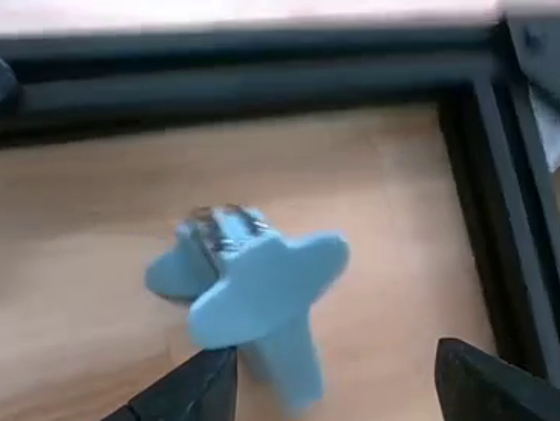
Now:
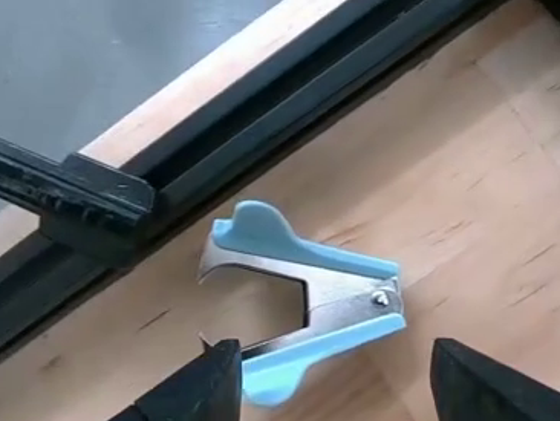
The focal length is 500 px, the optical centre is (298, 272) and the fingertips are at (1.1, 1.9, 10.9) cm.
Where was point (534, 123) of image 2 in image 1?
[398, 217]
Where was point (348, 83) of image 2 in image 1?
[268, 93]
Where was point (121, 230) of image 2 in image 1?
out of view
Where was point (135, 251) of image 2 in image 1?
out of view
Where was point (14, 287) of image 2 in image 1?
out of view
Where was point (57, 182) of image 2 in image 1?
out of view
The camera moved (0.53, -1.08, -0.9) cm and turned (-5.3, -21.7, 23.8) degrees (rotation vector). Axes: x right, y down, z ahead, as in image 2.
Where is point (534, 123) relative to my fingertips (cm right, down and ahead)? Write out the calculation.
Match in image 1: (398, 217)
Lens distortion: small
Corrected for the turn = (398, 217) rotated by (5.3, 21.7, -23.8) degrees = (571, 72)
Parallax in y = 72 - 123 = -51 px
Pixels from centre = 72 - 272 = -200 px
Depth = (focal length * move down - pixels from centre * move ahead) / parallax = (500 * (-1.08) - (-200) * (-0.9)) / (-51) = (-540 - 180) / (-51) = -720 / (-51) = 14.1 cm
Right of the camera = (x - centre x) * depth / focal length = (534 - 298) * 14.1 / 500 = 6.7 cm
Down from the camera = (y - centre y) * depth / focal length = (123 - 272) * 14.1 / 500 = -4.2 cm
From the fingertips = (right, down, depth) - fingertips = (6.7, -4.2, 14.1) - (1.1, 1.9, 10.9) = (5.6, -6.1, 3.2) cm
Between the fingers? no
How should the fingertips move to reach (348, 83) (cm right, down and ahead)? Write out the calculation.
Match in image 1: (268, 93)
Lens distortion: small
Corrected for the turn = (268, 93) rotated by (5.3, 21.7, -23.8) degrees = (373, 24)
Parallax in y = 24 - 83 = -59 px
Pixels from centre = 24 - 272 = -248 px
Depth = (focal length * move down - pixels from centre * move ahead) / parallax = (500 * (-1.08) - (-248) * (-0.9)) / (-59) = (-540 - 223.2) / (-59) = -763.2 / (-59) = 12.9 cm
Right of the camera = (x - centre x) * depth / focal length = (348 - 298) * 12.9 / 500 = 1.3 cm
Down from the camera = (y - centre y) * depth / focal length = (83 - 272) * 12.9 / 500 = -4.9 cm
From the fingertips = (right, down, depth) - fingertips = (1.3, -4.9, 12.9) - (1.1, 1.9, 10.9) = (0.2, -6.8, 2.0) cm
Between the fingers? no
